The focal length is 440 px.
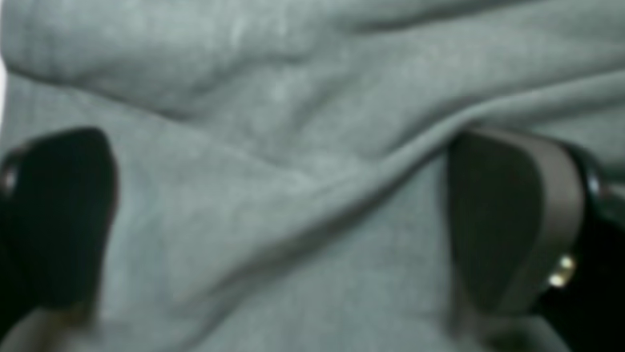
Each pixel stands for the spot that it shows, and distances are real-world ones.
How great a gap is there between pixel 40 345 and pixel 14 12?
0.082 meters

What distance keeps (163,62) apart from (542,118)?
8.4cm

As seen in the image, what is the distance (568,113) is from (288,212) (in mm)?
64

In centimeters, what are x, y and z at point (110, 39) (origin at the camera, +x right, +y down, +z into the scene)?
(-4.5, -3.1, 9.6)

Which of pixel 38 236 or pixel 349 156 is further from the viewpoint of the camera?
pixel 349 156

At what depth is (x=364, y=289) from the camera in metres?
0.097

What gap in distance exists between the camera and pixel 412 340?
95 mm

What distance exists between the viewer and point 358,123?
0.099 metres

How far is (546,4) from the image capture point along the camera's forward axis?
0.099 metres

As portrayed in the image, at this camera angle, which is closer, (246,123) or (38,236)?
(38,236)

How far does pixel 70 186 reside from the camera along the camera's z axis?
80 millimetres

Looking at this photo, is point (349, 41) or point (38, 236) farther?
point (349, 41)

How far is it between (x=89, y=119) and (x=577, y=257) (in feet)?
0.340

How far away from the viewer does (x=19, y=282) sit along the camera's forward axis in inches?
2.70

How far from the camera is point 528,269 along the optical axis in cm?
7.2

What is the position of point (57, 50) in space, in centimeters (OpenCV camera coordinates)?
(-5.9, -2.9, 9.7)

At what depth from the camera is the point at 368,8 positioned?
98 millimetres

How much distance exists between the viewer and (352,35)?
0.327 feet

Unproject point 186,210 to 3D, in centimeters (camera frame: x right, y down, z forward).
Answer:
(-2.9, 0.8, 9.8)

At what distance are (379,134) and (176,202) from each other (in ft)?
0.160

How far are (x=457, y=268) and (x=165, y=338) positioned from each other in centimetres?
6.7
